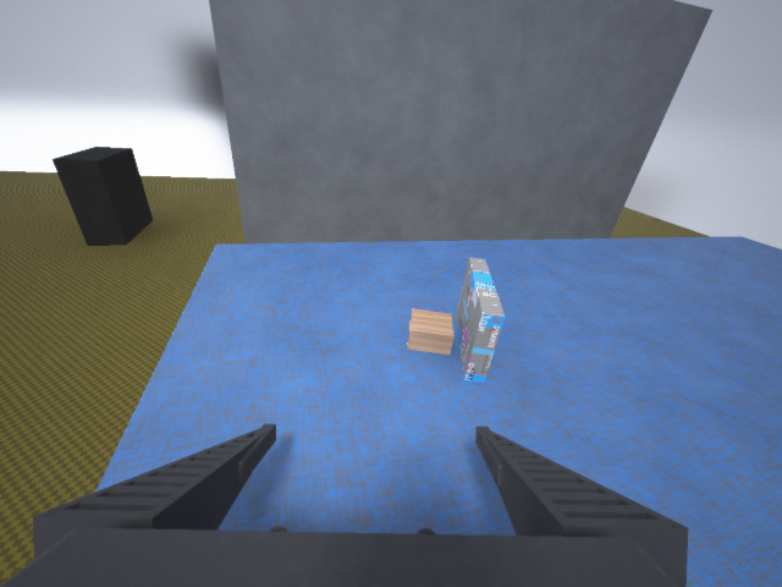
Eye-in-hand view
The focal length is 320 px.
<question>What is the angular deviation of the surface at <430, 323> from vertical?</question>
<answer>about 90°</answer>
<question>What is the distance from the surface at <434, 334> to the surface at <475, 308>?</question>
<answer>about 4cm</answer>
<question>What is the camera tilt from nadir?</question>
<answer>about 60°</answer>
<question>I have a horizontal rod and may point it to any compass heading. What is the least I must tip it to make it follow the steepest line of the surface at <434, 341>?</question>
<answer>about 90°</answer>
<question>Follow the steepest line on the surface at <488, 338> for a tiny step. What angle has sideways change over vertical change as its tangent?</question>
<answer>about 0°</answer>
